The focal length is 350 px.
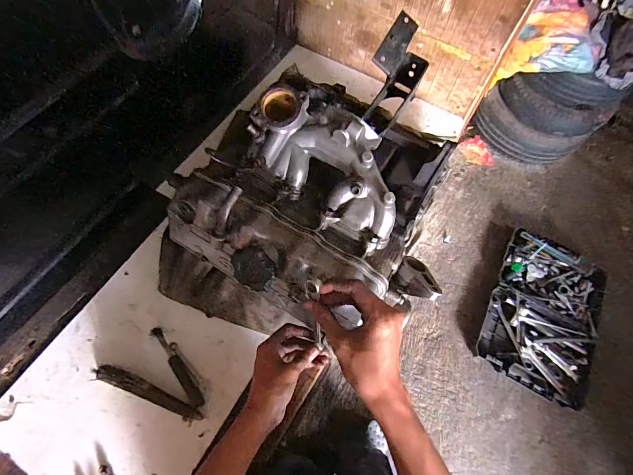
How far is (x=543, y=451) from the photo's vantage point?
3.894 ft

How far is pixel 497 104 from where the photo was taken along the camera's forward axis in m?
1.621

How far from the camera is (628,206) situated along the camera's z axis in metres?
1.625

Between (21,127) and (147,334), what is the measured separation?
15.54 inches

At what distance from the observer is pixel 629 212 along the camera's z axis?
1621mm

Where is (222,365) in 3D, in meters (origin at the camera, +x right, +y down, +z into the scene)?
(-0.177, 0.242, 0.657)

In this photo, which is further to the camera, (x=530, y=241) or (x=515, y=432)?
(x=530, y=241)

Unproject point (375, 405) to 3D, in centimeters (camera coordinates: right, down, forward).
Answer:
(5.7, 16.2, 33.7)

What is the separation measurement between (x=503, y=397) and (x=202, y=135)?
52.15 inches

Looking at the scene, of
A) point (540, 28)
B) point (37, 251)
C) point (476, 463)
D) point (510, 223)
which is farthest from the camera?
point (510, 223)

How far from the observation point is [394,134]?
651mm

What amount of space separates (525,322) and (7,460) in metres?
1.530

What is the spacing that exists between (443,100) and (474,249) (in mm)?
758

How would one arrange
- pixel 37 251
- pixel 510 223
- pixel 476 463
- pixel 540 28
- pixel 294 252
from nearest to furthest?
pixel 294 252, pixel 37 251, pixel 476 463, pixel 540 28, pixel 510 223

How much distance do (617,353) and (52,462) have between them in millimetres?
2036

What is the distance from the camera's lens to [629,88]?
1.348m

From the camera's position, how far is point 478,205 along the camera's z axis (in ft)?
5.295

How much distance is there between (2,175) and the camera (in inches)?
19.76

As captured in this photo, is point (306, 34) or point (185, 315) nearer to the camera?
point (185, 315)

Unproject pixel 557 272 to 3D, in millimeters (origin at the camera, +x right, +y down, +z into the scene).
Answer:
(1008, 146, 1461)

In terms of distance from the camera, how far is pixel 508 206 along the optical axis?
1.625 m

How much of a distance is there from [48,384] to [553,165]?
2.040 m

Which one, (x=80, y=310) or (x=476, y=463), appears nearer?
(x=80, y=310)
